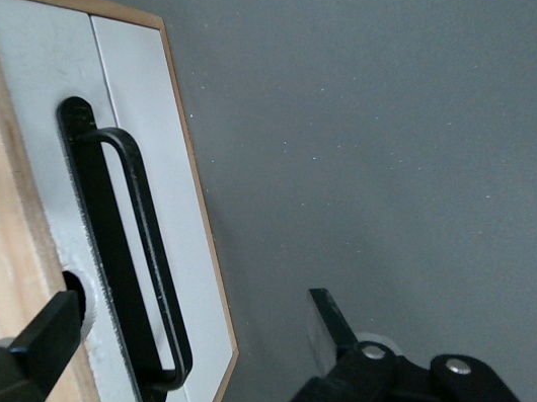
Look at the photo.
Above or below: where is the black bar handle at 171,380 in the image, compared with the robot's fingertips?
below

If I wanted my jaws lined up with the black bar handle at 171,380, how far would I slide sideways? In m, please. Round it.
0.02 m to the left

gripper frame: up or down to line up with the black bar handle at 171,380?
down

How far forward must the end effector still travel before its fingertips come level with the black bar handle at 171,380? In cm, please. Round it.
8 cm

